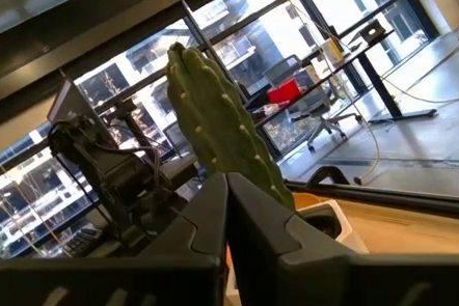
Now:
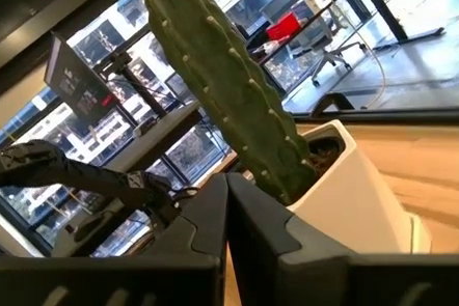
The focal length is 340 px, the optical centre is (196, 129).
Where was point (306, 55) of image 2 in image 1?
[304, 120]
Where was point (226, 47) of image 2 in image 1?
[237, 123]
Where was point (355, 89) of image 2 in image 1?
[350, 159]
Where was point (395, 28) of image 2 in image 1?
[389, 104]
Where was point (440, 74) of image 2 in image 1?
[433, 154]
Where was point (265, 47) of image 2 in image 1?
[265, 108]
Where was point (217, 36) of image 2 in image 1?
[230, 113]
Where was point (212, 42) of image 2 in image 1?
[224, 117]
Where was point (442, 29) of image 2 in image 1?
[435, 111]
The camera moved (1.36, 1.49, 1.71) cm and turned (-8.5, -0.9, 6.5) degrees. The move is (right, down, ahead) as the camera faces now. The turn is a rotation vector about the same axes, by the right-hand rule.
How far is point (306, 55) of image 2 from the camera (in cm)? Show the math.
Match in image 1: (304, 120)
Lens distortion: small
Corrected for the turn = (304, 120) rotated by (8.5, 0.9, -6.5) degrees = (307, 56)
Disparity in x = 307 - 306 = 1 px, too small to triangulate
Depth by eye ≈ 362.5 cm
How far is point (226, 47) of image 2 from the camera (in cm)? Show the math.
Match in image 1: (237, 123)
Lens distortion: small
Corrected for the turn = (237, 123) rotated by (8.5, 0.9, -6.5) degrees = (239, 67)
Disparity in y = 67 - 47 = 20 px
Pixels from centre = 67 - 129 = -62 px
Depth = (focal length × move down - pixels from centre × move ahead) / disparity = (340 × 1.49 - (-62) × 1.71) / 20 = (506.6 - (-106.02)) / 20 = 612.62 / 20 = 30.6 cm
